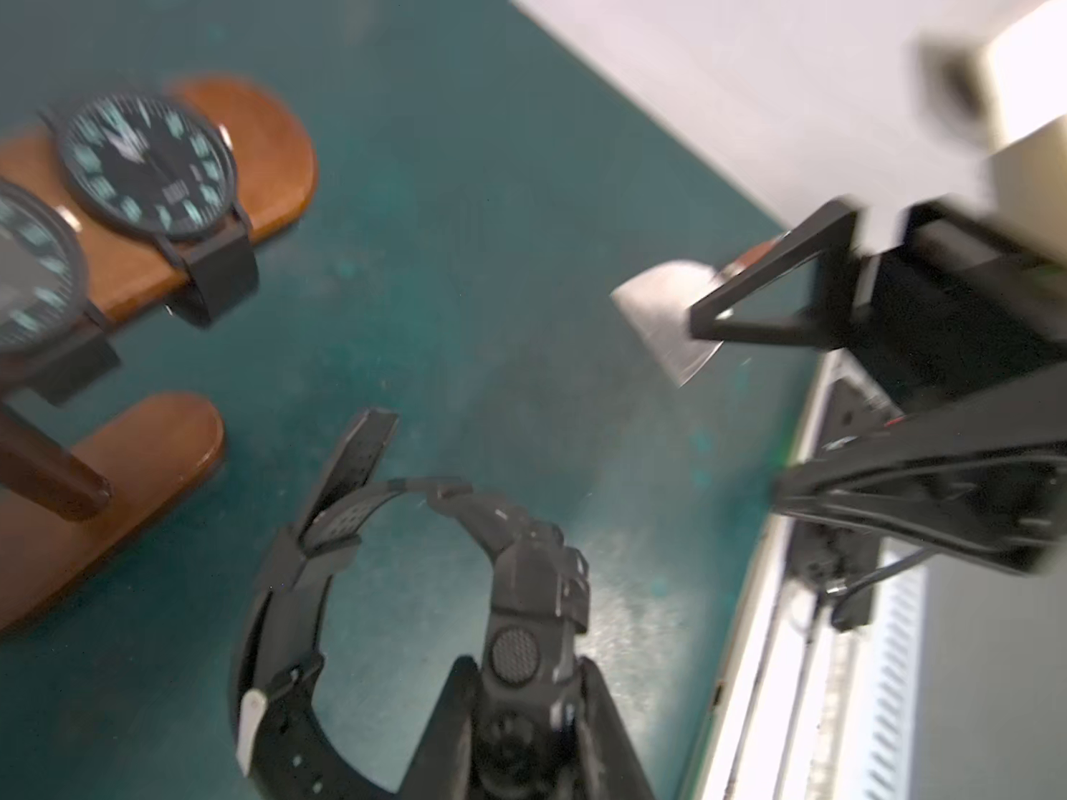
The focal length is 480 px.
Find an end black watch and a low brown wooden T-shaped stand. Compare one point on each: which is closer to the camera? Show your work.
End black watch: at (149, 165), depth ≈ 13.1 cm
Low brown wooden T-shaped stand: at (82, 496), depth ≈ 20.0 cm
Compare the depths: 13.1 < 20.0
Closer: end black watch
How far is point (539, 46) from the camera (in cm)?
49.8
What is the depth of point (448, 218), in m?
0.366
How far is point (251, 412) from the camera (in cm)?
26.4
